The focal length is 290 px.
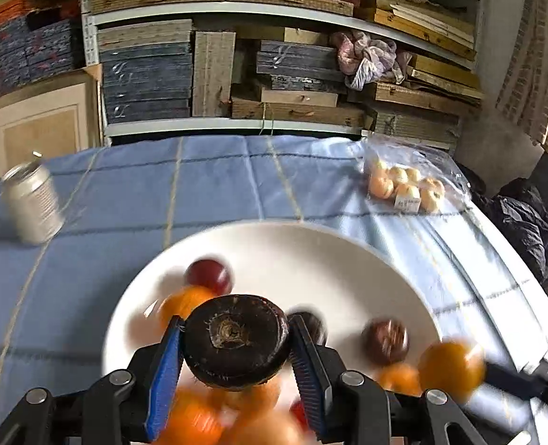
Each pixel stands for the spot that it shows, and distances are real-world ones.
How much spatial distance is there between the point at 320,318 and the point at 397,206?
259mm

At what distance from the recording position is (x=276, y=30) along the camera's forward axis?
1.050 metres

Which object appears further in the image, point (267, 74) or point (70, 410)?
point (267, 74)

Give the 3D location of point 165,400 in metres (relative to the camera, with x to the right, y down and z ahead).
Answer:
(-0.032, 0.055, 0.073)

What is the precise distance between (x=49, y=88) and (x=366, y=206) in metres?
1.262

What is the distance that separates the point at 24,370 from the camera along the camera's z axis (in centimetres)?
15.2

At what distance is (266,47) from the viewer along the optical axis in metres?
1.063

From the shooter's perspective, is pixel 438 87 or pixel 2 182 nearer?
pixel 2 182

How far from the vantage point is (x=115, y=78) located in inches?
38.91

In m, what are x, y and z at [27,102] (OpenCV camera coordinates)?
(-1.003, -0.548, 0.816)

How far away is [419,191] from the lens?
413mm

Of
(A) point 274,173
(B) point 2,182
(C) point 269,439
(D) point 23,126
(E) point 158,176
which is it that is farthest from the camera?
(D) point 23,126

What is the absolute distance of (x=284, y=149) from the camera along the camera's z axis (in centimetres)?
50.1

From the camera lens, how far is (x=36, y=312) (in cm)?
19.9

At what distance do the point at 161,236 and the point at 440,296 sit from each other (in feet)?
1.057

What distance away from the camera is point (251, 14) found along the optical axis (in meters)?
1.039

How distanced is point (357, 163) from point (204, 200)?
11.25 inches

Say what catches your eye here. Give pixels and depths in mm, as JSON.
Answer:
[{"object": "dark brown fruit", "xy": [236, 341], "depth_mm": 99}, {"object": "white bowl", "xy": [330, 257], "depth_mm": 280}]
